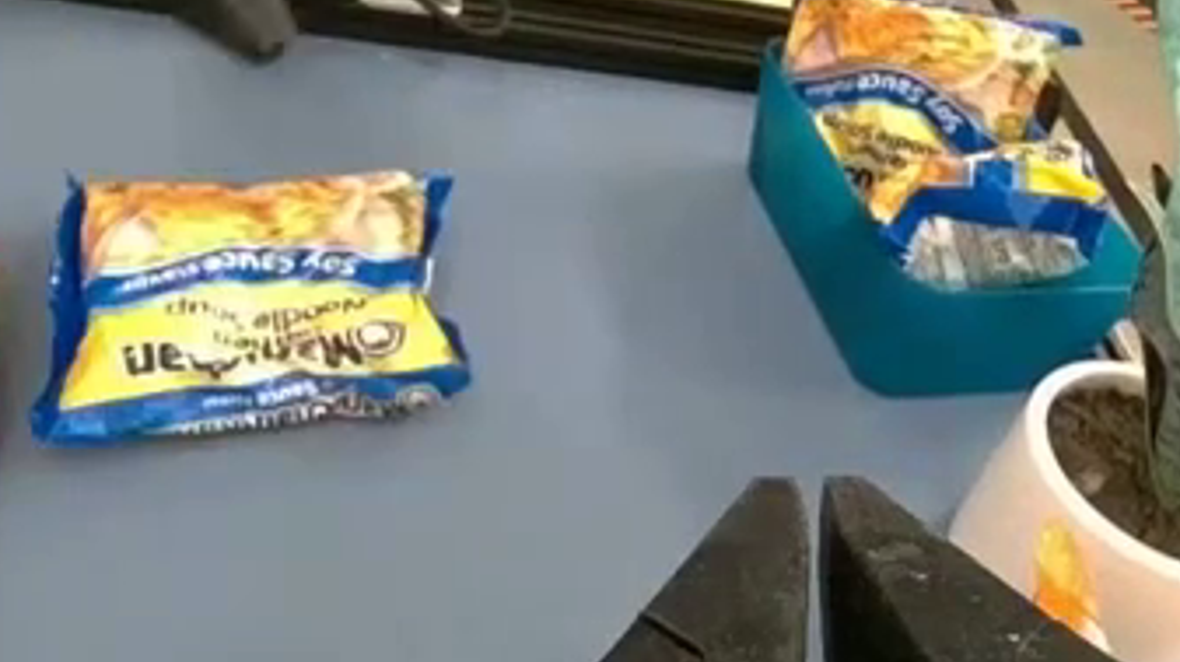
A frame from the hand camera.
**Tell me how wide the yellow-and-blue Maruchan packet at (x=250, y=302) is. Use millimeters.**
~122 mm.

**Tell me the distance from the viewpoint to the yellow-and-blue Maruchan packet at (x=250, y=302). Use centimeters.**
~38.8 cm.

